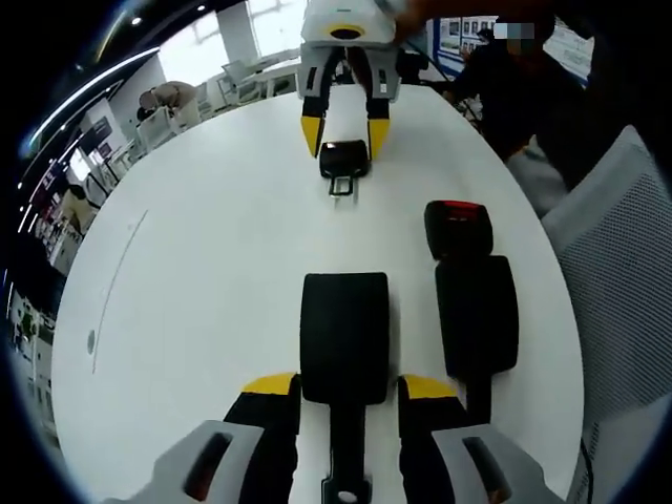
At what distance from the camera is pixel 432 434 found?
0.052 meters

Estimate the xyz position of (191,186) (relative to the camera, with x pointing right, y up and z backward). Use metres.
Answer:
(-0.239, 0.126, -0.266)

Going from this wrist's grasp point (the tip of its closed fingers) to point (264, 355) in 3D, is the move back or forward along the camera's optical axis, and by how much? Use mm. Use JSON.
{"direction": "forward", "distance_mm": 28}

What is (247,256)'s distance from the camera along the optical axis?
18.6 centimetres

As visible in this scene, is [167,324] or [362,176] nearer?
[167,324]

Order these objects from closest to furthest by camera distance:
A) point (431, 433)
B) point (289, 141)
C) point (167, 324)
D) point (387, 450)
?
1. point (431, 433)
2. point (387, 450)
3. point (167, 324)
4. point (289, 141)

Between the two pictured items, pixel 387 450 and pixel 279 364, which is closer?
pixel 387 450

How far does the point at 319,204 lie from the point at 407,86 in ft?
1.582

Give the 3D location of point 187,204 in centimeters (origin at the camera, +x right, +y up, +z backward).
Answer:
(-22.1, 8.9, -24.3)

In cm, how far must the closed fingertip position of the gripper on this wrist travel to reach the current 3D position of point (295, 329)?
5.5

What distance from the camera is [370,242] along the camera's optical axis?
0.181 m

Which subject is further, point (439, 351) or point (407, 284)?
point (407, 284)

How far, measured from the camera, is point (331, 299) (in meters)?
0.125

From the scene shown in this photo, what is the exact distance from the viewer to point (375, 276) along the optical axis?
5.15 inches

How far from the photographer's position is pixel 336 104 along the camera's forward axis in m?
0.359

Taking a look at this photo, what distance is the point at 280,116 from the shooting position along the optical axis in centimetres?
35.7

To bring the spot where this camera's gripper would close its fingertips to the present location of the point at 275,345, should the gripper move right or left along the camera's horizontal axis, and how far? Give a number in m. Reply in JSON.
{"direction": "left", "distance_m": 0.054}

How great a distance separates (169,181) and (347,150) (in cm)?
34.8

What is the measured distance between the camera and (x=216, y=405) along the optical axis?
0.407 ft

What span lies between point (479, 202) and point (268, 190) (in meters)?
0.228

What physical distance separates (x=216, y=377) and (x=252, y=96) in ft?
9.979

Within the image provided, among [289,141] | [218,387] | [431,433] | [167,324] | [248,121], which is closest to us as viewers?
[431,433]

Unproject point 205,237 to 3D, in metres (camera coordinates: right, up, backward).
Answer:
(-0.153, 0.033, -0.205)

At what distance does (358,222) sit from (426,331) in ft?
0.352

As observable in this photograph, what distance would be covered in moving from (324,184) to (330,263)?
0.318ft

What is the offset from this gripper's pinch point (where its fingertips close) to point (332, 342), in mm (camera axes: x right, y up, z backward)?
(-11, 21, 7)

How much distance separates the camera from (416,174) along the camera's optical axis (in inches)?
8.63
